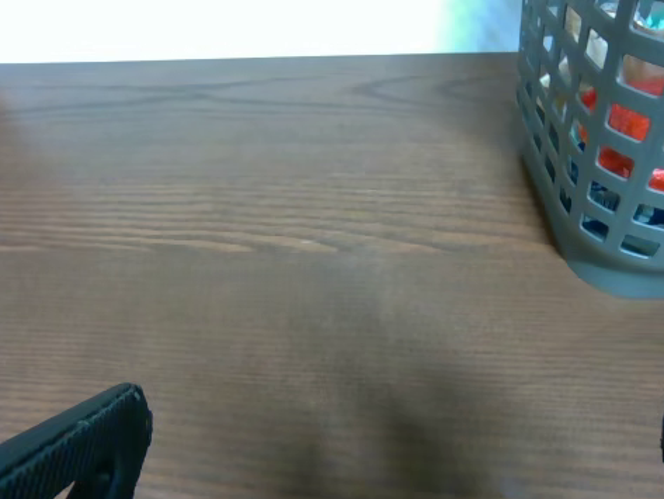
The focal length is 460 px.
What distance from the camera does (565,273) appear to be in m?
0.29

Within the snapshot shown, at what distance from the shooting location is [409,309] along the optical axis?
28.1cm

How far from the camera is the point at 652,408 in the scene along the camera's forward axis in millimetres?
221

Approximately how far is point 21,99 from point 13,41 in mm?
129

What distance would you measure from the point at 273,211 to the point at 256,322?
108mm

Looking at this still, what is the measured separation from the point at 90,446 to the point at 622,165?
0.851ft

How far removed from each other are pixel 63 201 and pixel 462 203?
329mm

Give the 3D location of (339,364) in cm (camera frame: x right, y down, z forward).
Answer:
(0.5, 6.5, 25.9)

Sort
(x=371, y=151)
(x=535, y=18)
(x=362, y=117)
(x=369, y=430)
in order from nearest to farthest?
(x=369, y=430)
(x=535, y=18)
(x=371, y=151)
(x=362, y=117)

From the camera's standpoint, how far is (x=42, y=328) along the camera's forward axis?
29.9 centimetres

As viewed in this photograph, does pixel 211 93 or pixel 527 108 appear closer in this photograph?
pixel 527 108

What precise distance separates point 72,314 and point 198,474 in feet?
0.48

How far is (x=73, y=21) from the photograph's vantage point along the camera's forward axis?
0.59m

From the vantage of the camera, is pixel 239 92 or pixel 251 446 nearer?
pixel 251 446

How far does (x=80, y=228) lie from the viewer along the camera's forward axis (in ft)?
1.21

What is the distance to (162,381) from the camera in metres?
0.26

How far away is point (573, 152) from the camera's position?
25.5 centimetres

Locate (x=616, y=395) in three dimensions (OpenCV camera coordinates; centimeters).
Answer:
(15.0, 7.7, 22.8)

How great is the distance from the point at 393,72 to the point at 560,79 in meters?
0.29

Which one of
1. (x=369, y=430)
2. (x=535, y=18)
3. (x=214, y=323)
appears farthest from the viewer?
(x=535, y=18)

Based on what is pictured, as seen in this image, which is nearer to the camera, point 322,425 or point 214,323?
point 322,425

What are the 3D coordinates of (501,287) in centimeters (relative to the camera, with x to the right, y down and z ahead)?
(11.0, 2.5, 28.7)

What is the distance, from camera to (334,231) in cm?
34.0
